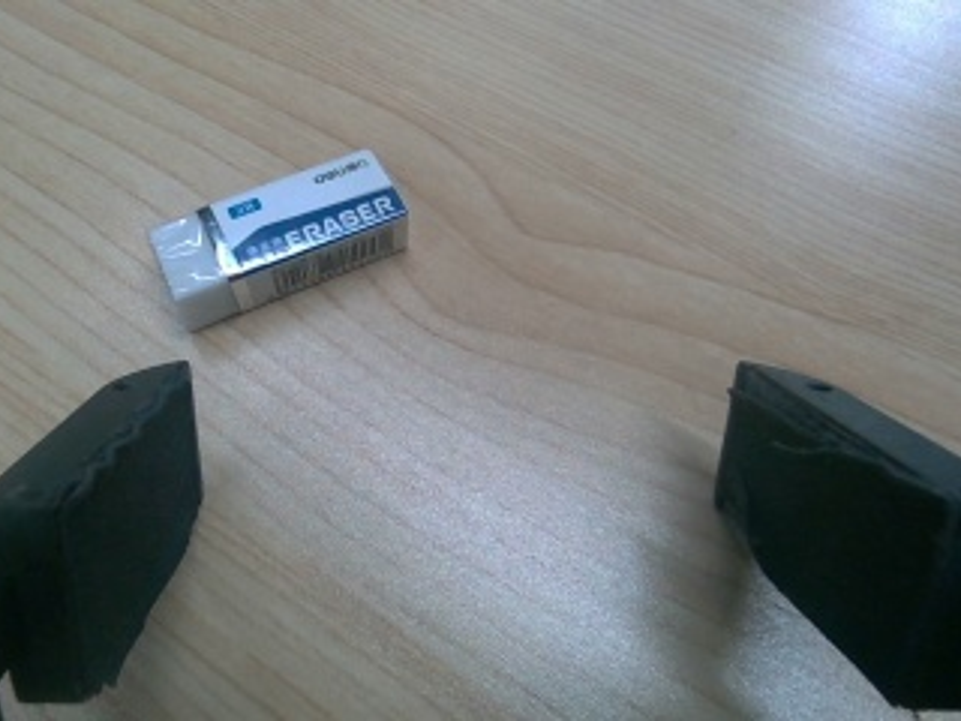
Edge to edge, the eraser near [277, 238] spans 2 cm.
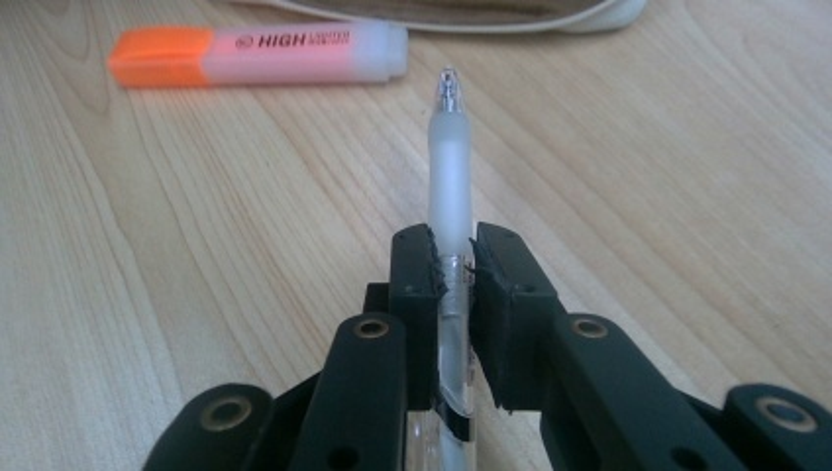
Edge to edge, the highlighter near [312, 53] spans 2 cm.
